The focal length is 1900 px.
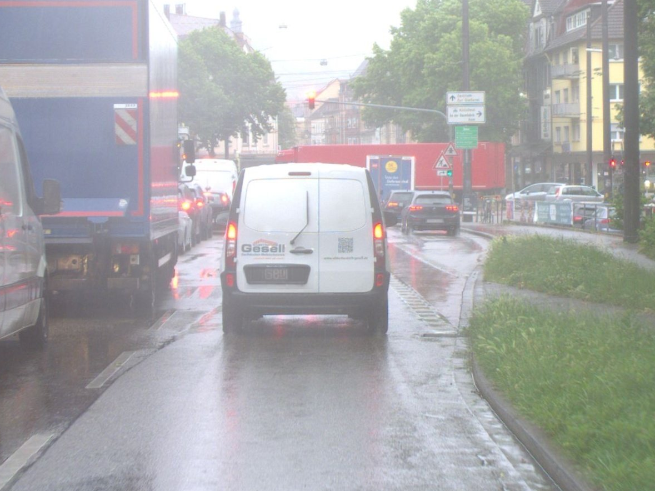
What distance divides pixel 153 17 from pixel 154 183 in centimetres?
194

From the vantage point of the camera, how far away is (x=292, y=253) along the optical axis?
1923 cm

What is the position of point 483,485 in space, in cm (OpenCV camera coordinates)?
(82, 125, 1001)

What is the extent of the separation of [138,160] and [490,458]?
11.9m

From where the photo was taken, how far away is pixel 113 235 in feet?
72.9

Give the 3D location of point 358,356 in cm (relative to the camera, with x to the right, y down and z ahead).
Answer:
(31, 111, 1918)

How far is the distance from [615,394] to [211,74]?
11.9 m

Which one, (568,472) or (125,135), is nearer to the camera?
(568,472)

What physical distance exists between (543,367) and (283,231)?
6.32m

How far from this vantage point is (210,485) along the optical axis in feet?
72.1

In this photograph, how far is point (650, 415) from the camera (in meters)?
10.2

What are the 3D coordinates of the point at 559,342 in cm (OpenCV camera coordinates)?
(172, 71, 1410)

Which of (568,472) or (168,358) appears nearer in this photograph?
(568,472)

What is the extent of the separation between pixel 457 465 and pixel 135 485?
11.9 m

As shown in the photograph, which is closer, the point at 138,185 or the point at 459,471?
the point at 459,471

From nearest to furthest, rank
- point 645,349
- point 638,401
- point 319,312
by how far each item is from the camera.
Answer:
point 638,401
point 645,349
point 319,312

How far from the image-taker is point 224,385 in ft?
72.4

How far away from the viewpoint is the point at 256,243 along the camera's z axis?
19247 mm

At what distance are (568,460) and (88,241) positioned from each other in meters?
12.6

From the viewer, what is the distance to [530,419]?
1205cm

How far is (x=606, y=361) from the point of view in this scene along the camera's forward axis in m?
12.5

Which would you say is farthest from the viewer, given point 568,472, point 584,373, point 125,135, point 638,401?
point 125,135

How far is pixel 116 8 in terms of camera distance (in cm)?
2218
